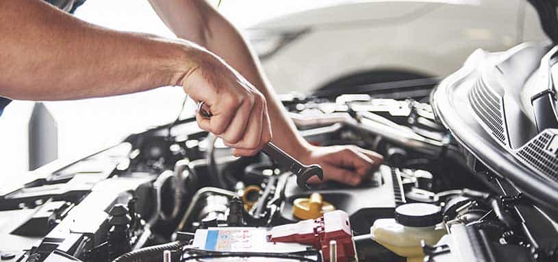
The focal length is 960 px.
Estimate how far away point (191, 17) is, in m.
1.788
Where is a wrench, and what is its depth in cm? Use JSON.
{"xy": [281, 158], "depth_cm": 133.7}
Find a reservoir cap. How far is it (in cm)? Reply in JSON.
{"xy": [418, 215], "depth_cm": 122.1}
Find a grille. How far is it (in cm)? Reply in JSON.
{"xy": [489, 110], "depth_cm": 137.6}
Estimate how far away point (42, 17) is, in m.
1.161
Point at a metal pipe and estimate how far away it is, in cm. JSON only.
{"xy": [197, 199], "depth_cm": 157.5}
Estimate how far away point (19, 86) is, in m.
1.182
